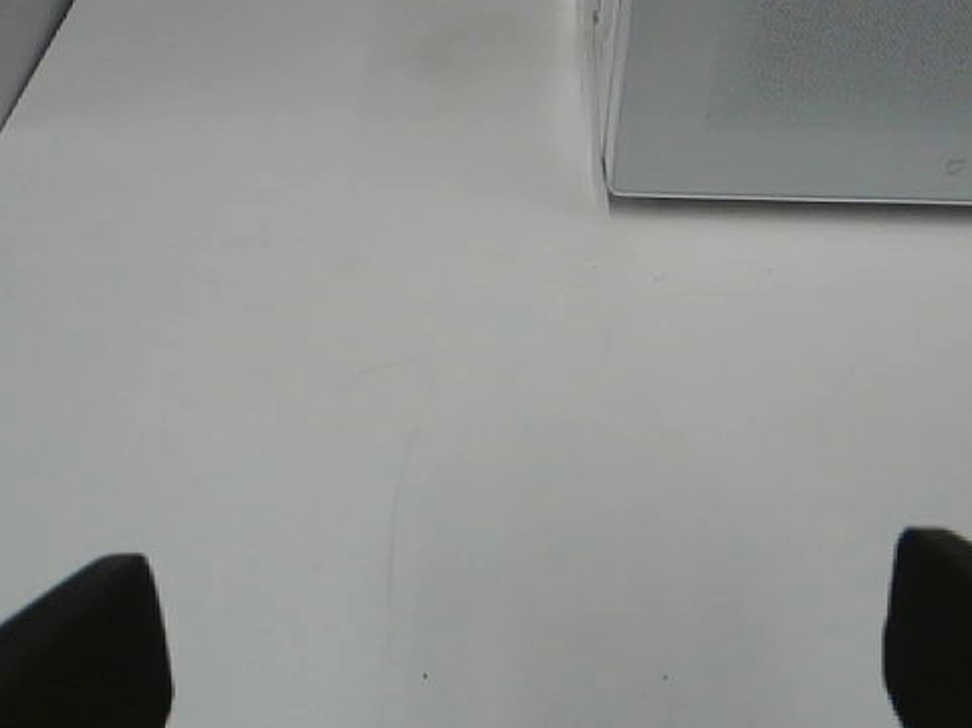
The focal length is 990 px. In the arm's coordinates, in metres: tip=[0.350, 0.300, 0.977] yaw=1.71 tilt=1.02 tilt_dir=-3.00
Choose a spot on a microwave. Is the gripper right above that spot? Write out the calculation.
Microwave: pixel (896, 67)
Spot straight below the gripper: below the image
Offset right in the image ≈ 0.177 m
Offset up in the image ≈ 0.360 m
Image right, in the arm's axes = (cos(yaw), sin(yaw)) = (cos(1.71), sin(1.71)) = (-0.139, 0.990)
Image up, in the arm's axes = (-sin(yaw), cos(yaw)) = (-0.990, -0.139)
Move = offset right · image right + offset up · image up = 0.177 · (-0.139, 0.990) + 0.360 · (-0.990, -0.139) = (-0.381, 0.125) m
New position = tip + move = (0.350, 0.300) + (-0.381, 0.125) = (-0.031, 0.425) m
Length of the move = √((-0.381)² + 0.125²) = 0.401 m
Lined up (within 0.02 m)? 0.401 ≥ 0.02, so no
